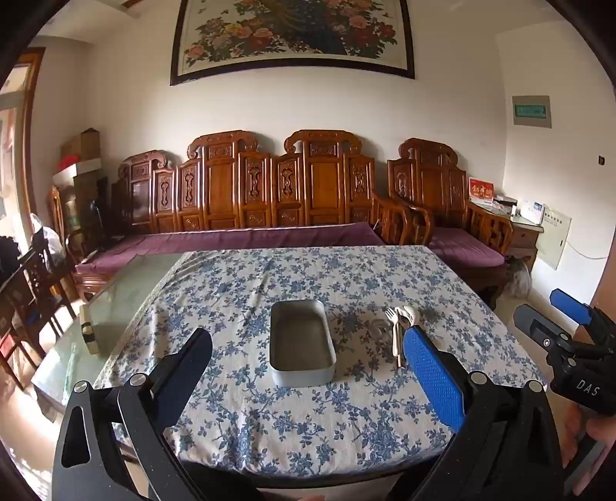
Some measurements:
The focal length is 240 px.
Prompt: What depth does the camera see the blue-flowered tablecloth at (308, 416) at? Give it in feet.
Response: 1.1

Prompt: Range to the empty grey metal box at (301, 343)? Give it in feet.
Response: 1.6

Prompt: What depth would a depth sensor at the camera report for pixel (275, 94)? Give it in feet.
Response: 4.2

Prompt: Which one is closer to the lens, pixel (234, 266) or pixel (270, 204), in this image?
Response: pixel (234, 266)

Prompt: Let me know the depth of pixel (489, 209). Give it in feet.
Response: 4.4

